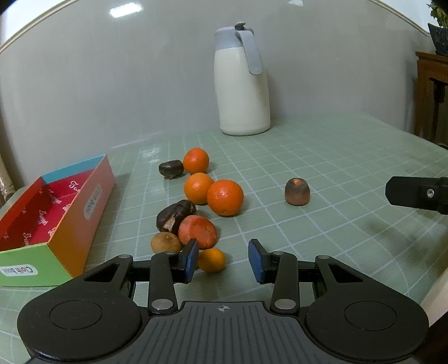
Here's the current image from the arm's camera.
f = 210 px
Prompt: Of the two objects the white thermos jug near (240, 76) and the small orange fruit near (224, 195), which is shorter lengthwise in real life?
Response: the small orange fruit

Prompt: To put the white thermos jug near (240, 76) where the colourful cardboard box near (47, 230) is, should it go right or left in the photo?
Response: left

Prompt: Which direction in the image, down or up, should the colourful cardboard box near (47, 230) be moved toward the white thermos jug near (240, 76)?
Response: up

